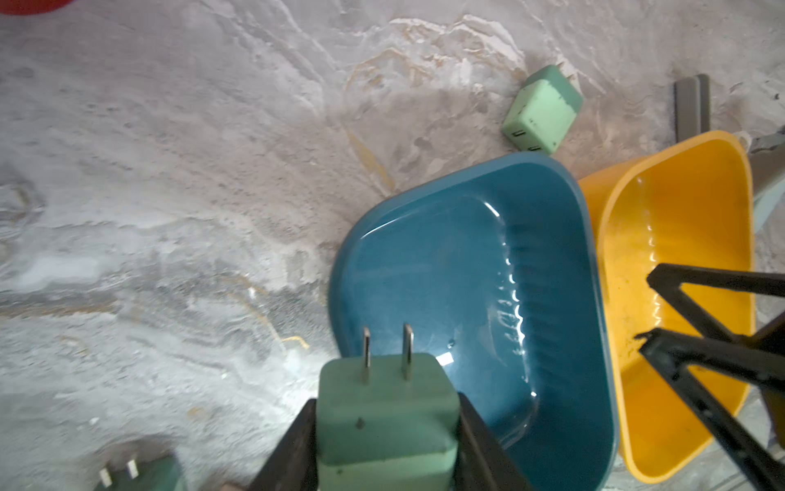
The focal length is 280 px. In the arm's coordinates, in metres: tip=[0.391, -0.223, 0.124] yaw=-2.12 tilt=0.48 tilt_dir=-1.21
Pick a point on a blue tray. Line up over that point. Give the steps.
Blue tray: at (470, 260)
Where the gripper would land: (386, 405)
Offset right in the picture ≈ 0.102 m
Offset up in the picture ≈ 0.031 m
Picture right, in the arm's axes = (cos(yaw), sin(yaw)) = (cos(-2.12), sin(-2.12)) = (-0.522, -0.853)
Picture up, in the arm's axes = (-sin(yaw), cos(yaw)) = (0.853, -0.522)
Move = offset right × picture right + offset up × picture up = 0.102 × (-0.522, -0.853) + 0.031 × (0.853, -0.522) = (-0.027, -0.103) m
Goal = tip + move = (0.391, -0.223) + (-0.027, -0.103) = (0.364, -0.326) m
Length of the move = √((-0.027)² + (-0.103)²) = 0.106 m
Lined up already (within 0.02 m)? 0.106 ≥ 0.02, so no
